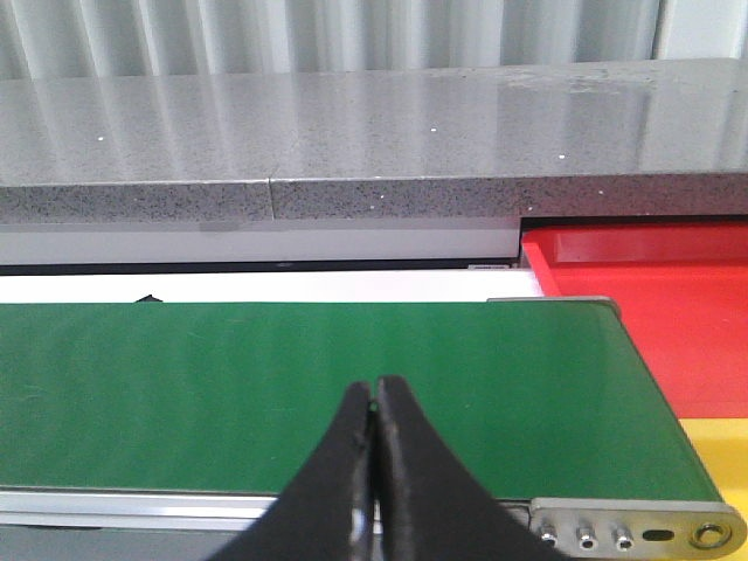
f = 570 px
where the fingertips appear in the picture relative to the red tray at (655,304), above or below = below
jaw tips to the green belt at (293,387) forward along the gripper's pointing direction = 155 millimetres
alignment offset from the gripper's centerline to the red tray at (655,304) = 229 millimetres right, 126 millimetres down
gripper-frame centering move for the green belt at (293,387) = 43 millimetres left, 89 millimetres down
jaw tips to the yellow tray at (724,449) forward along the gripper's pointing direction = 155 millimetres
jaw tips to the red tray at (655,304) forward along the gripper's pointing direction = 342 millimetres
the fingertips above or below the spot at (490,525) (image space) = above
